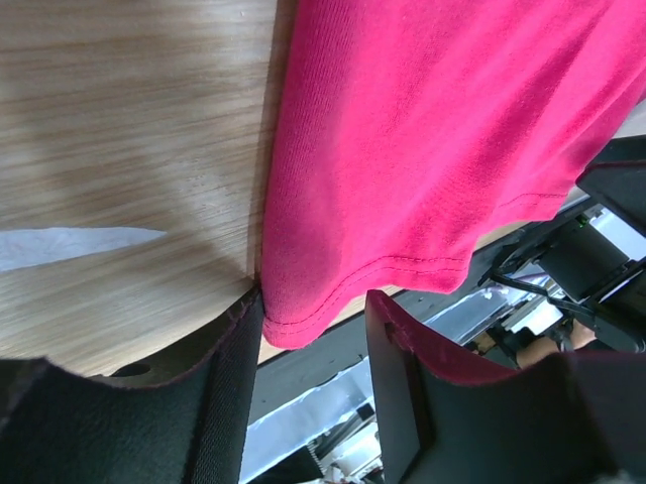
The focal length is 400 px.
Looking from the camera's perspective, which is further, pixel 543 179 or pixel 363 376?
pixel 363 376

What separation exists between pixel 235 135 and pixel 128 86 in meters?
0.025

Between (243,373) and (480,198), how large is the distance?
114mm

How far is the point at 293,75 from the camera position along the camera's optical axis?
8.0 centimetres

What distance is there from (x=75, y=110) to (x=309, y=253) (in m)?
0.076

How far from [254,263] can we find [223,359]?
0.174 ft

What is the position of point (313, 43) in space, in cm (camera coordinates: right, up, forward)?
(-0.2, 3.8, 7.5)

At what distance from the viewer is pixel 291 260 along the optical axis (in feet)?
0.407

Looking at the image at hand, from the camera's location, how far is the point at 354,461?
127.0 centimetres

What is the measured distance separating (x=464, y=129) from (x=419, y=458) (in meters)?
0.103

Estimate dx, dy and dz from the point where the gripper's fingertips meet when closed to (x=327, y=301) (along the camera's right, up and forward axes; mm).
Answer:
(5, -4, 7)

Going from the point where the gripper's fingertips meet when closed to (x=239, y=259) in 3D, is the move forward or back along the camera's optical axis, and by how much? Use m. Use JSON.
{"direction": "back", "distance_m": 0.023}

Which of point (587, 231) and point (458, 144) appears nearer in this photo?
point (458, 144)

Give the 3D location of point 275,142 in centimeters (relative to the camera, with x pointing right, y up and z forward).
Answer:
(-1.2, 2.4, 9.4)

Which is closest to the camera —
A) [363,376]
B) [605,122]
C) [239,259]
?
[239,259]

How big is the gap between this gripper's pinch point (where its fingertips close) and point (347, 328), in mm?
117

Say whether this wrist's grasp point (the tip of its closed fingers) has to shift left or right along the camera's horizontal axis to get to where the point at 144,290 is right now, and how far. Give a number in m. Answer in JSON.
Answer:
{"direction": "left", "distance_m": 0.047}

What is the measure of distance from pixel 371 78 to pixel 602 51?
110 mm

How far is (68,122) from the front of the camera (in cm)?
6.4

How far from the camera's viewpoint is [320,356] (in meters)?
0.271

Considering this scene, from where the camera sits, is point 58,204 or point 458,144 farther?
point 458,144

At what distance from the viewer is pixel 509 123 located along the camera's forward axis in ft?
0.460

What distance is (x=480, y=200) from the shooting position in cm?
16.1

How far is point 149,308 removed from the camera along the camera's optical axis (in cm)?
11.9

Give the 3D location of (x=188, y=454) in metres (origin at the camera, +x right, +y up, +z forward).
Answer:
(-0.022, -0.034, 0.064)

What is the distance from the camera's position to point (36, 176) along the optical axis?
68 mm

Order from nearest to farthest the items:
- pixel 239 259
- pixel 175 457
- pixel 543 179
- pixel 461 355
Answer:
1. pixel 175 457
2. pixel 461 355
3. pixel 239 259
4. pixel 543 179
